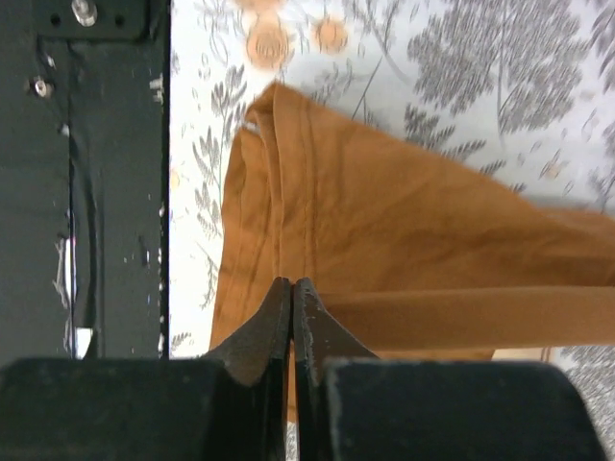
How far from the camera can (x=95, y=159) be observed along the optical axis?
263 millimetres

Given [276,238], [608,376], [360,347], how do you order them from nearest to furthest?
[360,347] < [276,238] < [608,376]

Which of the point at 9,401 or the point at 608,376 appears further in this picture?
the point at 608,376

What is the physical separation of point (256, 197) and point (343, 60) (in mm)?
101

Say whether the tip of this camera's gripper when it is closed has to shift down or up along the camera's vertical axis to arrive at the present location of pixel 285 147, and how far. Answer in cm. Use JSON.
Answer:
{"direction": "up", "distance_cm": 6.8}

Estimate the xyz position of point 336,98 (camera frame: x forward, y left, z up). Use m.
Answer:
(0.260, -0.018, 0.082)

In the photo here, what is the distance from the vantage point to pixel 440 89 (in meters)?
0.259

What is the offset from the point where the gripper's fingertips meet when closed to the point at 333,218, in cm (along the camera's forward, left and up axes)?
(9.5, -2.1, 2.7)

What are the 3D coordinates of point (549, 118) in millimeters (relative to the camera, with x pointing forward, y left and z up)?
(259, -149, 69)

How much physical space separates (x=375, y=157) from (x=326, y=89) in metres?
0.055

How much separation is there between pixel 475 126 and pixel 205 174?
0.172 meters

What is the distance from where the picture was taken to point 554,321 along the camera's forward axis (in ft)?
0.566

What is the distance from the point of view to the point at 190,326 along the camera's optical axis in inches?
10.80

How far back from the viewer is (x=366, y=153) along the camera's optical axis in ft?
0.800

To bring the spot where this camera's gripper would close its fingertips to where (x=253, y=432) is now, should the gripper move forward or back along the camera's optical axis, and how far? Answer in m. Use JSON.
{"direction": "back", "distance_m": 0.098}

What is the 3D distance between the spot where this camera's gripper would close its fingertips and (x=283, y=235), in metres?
0.098

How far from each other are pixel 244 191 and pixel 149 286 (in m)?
0.091

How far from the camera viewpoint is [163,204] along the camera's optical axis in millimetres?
267

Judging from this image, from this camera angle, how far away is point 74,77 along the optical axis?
0.843 feet

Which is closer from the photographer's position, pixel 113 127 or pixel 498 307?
pixel 498 307

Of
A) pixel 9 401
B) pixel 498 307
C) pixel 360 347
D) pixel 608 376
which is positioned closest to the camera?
pixel 9 401

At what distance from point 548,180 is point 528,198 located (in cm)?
1.6

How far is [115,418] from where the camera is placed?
3.0cm

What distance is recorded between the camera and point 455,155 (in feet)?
0.860

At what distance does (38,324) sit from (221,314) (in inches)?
4.91

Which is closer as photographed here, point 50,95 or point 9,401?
point 9,401

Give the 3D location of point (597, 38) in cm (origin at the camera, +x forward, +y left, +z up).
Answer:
(25.5, -17.5, 11.6)
